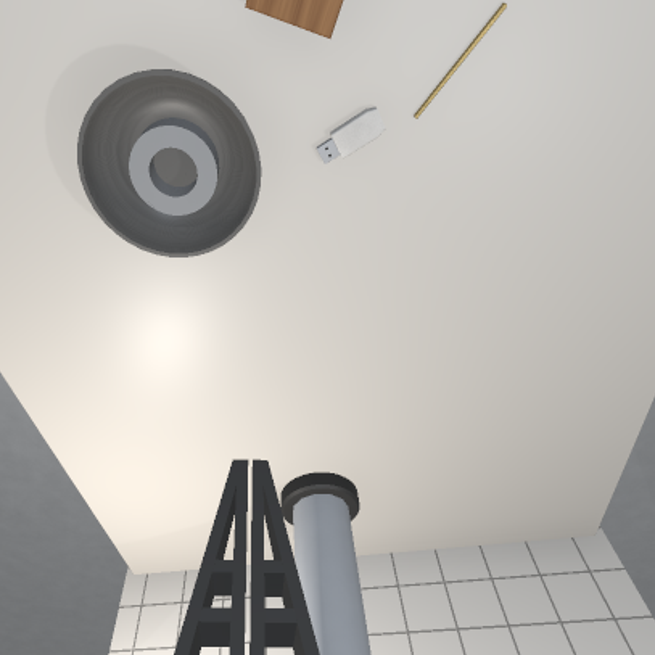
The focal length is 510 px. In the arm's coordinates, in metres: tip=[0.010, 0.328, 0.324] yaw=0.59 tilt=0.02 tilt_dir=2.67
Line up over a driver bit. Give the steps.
Driver bit: at (461, 60)
Spot straight below the gripper: (259, 132)
Error right in the image ≈ 0.122 m
Error up in the image ≈ 0.044 m
Image right, in the arm's axes = (cos(yaw), sin(yaw)) = (cos(0.59), sin(0.59)) = (0.831, 0.556)
Image up, in the arm's axes = (-sin(yaw), cos(yaw)) = (-0.556, 0.831)
Move = error right · image right + error up · image up = 0.122 · (0.831, 0.556) + 0.044 · (-0.556, 0.831) = (0.077, 0.104) m
Goal = tip + move = (0.010, 0.328) + (0.077, 0.104) = (0.087, 0.432) m
Length of the move = √(0.077² + 0.104²) = 0.129 m
Lined up before moving (within 0.02 m)? 0.129 ≥ 0.02, so no
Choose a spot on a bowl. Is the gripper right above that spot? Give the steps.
Bowl: at (173, 166)
Spot straight below the gripper: (259, 132)
Error right in the image ≈ -0.059 m
Error up in the image ≈ -0.022 m
Image right, in the arm's axes = (cos(yaw), sin(yaw)) = (cos(0.59), sin(0.59)) = (0.831, 0.556)
Image up, in the arm's axes = (-sin(yaw), cos(yaw)) = (-0.556, 0.831)
Move = error right · image right + error up · image up = -0.059 · (0.831, 0.556) + (-0.022) · (-0.556, 0.831) = (-0.037, -0.051) m
Goal = tip + move = (0.010, 0.328) + (-0.037, -0.051) = (-0.027, 0.277) m
Length of the move = √((-0.037)² + (-0.051)²) = 0.063 m
Lined up (within 0.02 m)? 0.063 ≥ 0.02, so no
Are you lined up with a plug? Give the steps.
Plug: at (353, 135)
Spot straight below the gripper: (259, 132)
Error right in the image ≈ 0.062 m
Error up in the image ≈ 0.002 m
Image right, in the arm's axes = (cos(yaw), sin(yaw)) = (cos(0.59), sin(0.59)) = (0.831, 0.556)
Image up, in the arm's axes = (-sin(yaw), cos(yaw)) = (-0.556, 0.831)
Move = error right · image right + error up · image up = 0.062 · (0.831, 0.556) + 0.002 · (-0.556, 0.831) = (0.050, 0.036) m
Goal = tip + move = (0.010, 0.328) + (0.050, 0.036) = (0.060, 0.364) m
Length of the move = √(0.050² + 0.036²) = 0.062 m
Lined up (within 0.02 m)? 0.062 ≥ 0.02, so no
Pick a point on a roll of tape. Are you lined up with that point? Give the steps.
Roll of tape: at (155, 185)
Spot straight below the gripper: (259, 132)
Error right in the image ≈ -0.069 m
Error up in the image ≈ -0.029 m
Image right, in the arm's axes = (cos(yaw), sin(yaw)) = (cos(0.59), sin(0.59)) = (0.831, 0.556)
Image up, in the arm's axes = (-sin(yaw), cos(yaw)) = (-0.556, 0.831)
Move = error right · image right + error up · image up = -0.069 · (0.831, 0.556) + (-0.029) · (-0.556, 0.831) = (-0.041, -0.062) m
Goal = tip + move = (0.010, 0.328) + (-0.041, -0.062) = (-0.031, 0.266) m
Length of the move = √((-0.041)² + (-0.062)²) = 0.074 m
Lined up (within 0.02 m)? 0.074 ≥ 0.02, so no
